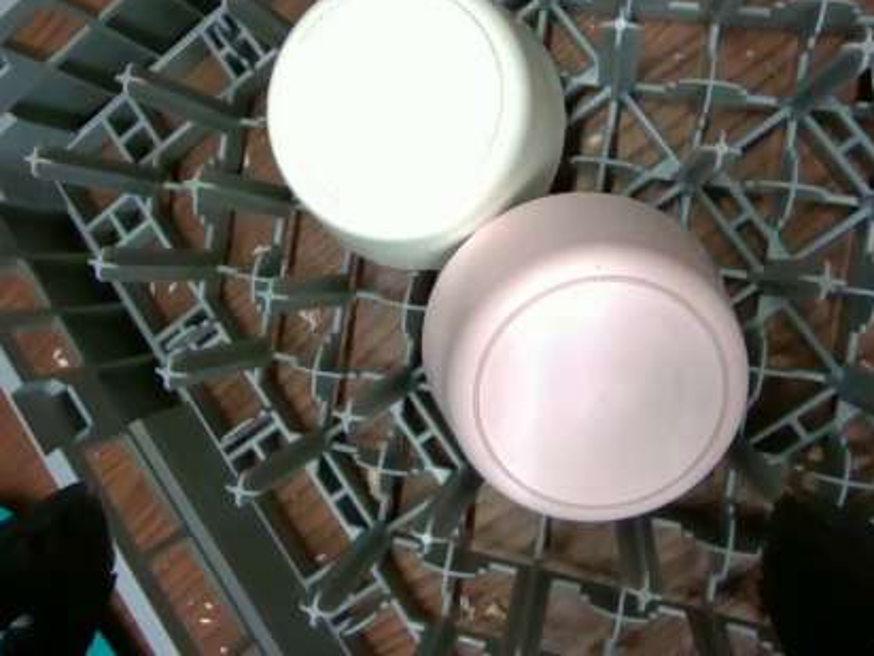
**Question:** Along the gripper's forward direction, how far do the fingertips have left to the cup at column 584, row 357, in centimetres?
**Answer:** 11.5 centimetres

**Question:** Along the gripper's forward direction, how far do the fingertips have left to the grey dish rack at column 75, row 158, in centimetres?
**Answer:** 21.5 centimetres

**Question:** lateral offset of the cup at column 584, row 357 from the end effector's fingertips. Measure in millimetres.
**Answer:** Right: 46 millimetres

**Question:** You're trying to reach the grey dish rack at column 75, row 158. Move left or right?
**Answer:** Left

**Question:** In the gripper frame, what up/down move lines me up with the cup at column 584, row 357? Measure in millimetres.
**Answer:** Down: 44 millimetres

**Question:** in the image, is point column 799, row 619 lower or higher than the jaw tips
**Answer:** Lower

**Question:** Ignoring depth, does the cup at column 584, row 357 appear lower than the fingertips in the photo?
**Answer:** No

